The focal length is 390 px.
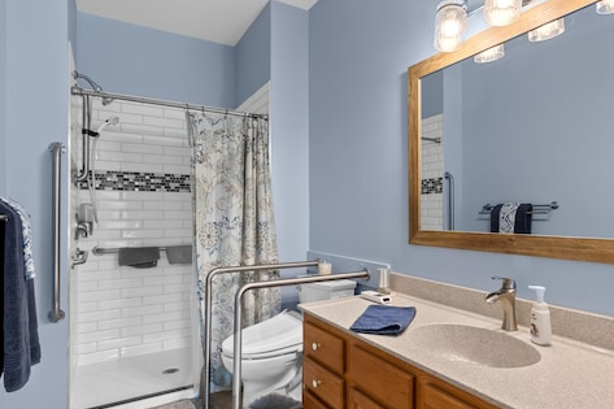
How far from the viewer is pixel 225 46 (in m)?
3.62

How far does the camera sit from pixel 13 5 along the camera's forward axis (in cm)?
219

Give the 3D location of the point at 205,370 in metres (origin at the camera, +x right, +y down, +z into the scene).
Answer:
(-0.58, 0.98, 2.33)

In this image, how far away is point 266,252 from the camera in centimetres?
262

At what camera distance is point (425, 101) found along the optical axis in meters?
1.74

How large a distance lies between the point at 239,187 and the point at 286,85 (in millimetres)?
807

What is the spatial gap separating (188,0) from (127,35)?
71 cm

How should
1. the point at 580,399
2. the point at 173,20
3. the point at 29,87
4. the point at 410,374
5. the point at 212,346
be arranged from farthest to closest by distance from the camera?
the point at 173,20 > the point at 212,346 > the point at 29,87 > the point at 410,374 > the point at 580,399

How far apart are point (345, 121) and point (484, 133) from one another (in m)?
1.02

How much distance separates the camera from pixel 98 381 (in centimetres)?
284

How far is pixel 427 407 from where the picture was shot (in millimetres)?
1036

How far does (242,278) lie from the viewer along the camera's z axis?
2607mm

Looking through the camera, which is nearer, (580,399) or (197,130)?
(580,399)

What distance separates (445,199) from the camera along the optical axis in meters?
1.63

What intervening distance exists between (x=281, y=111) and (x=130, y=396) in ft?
6.87

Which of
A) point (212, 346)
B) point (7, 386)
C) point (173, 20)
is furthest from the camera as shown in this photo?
point (173, 20)

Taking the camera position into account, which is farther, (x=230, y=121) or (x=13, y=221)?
(x=230, y=121)

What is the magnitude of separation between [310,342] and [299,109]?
1.73 metres

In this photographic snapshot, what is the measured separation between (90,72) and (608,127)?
3.44 meters

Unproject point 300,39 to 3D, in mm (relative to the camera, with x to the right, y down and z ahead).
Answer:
(-37, -1186, 2844)

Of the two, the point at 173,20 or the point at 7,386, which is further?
the point at 173,20

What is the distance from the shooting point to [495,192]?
1426 millimetres

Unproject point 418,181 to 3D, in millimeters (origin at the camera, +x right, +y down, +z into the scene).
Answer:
(523, -108, 1771)
